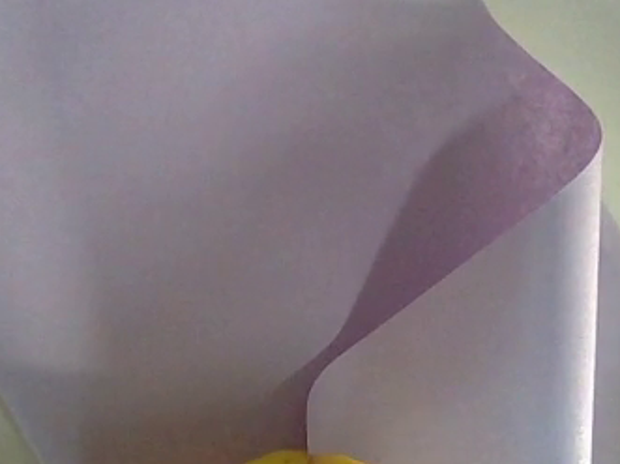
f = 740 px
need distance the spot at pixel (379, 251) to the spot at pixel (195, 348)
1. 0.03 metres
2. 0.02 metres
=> 1
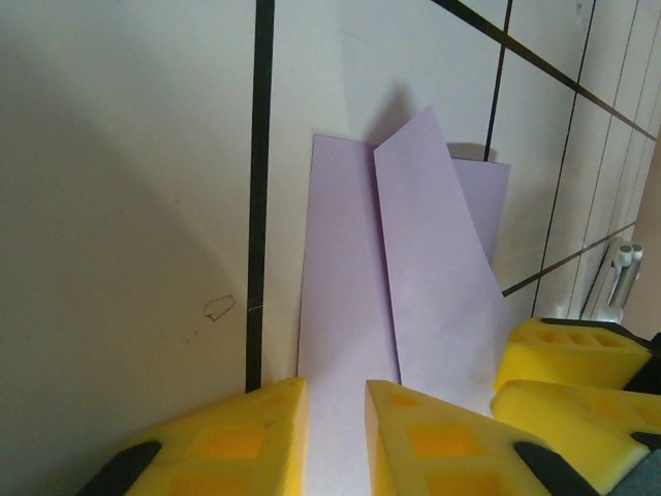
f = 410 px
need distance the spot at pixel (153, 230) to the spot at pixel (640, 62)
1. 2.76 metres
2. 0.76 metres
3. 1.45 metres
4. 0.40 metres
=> 4
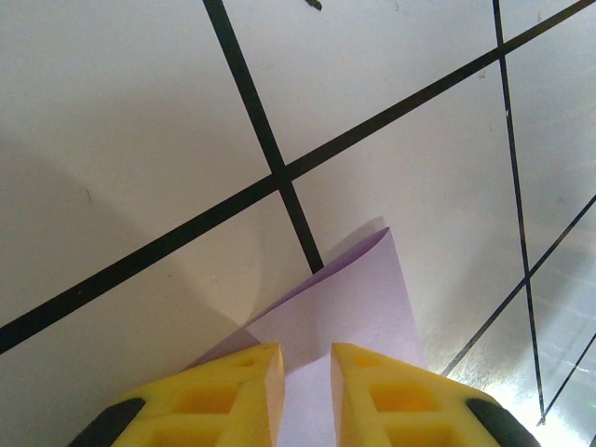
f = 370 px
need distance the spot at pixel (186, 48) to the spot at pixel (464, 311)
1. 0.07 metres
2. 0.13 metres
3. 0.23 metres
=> 2
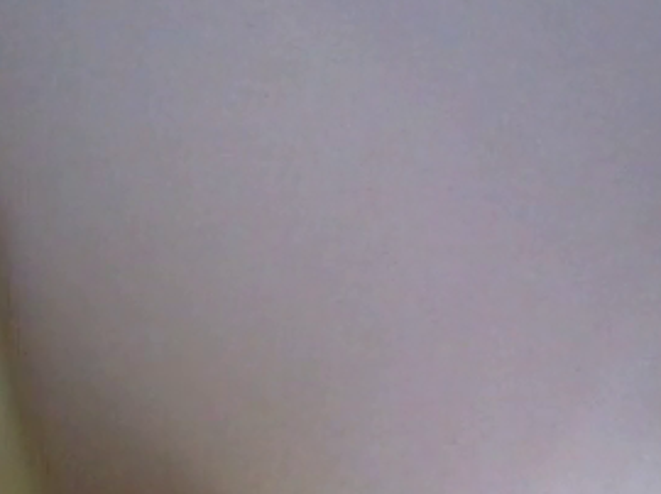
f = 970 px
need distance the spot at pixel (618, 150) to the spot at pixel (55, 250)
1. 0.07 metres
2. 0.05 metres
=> 1
